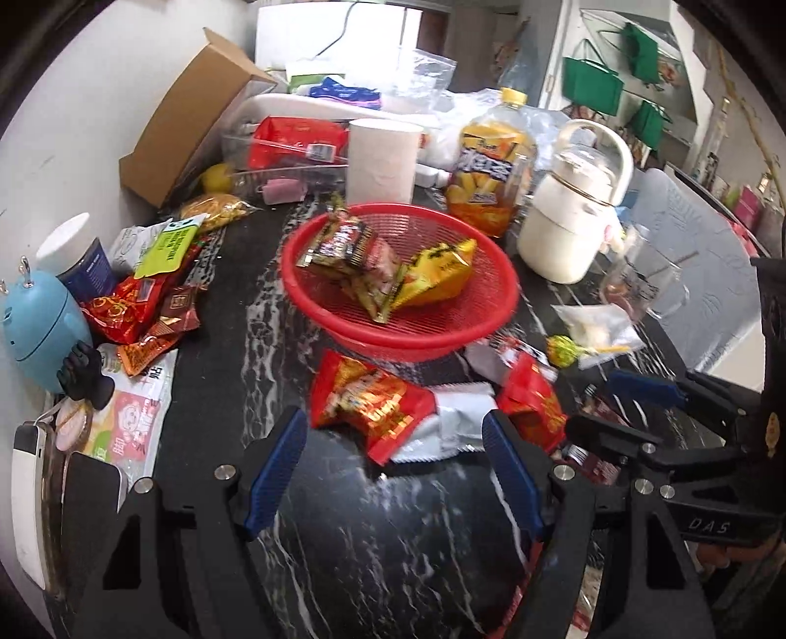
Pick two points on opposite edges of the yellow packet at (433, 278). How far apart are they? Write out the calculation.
True span: about 4.4 cm
Edge pixels: (427, 249), (439, 300)
Apparent span = sqrt((439 - 427)^2 + (300 - 249)^2) = 52 px
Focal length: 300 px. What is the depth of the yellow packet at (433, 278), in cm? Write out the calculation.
Depth = focal length * true span / apparent span = 300 * 4.4 / 52 = 25.4 cm
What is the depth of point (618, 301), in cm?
28.7
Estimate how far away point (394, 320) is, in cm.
25.0
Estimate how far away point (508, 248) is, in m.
0.36
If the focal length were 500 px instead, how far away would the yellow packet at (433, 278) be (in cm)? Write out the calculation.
Depth = focal length * true span / apparent span = 500 * 4.4 / 52 = 42.3 cm
